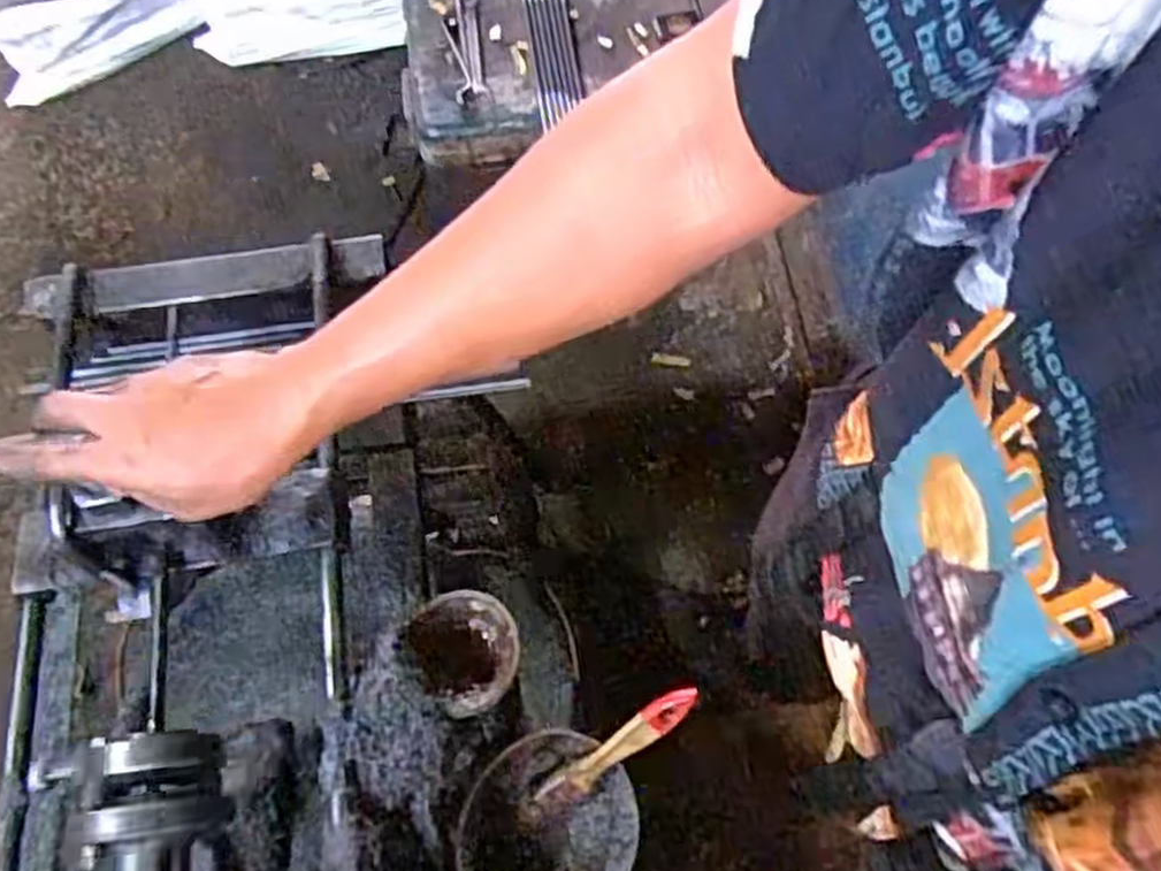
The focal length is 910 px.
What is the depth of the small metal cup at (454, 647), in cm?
65.0
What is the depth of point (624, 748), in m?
0.615
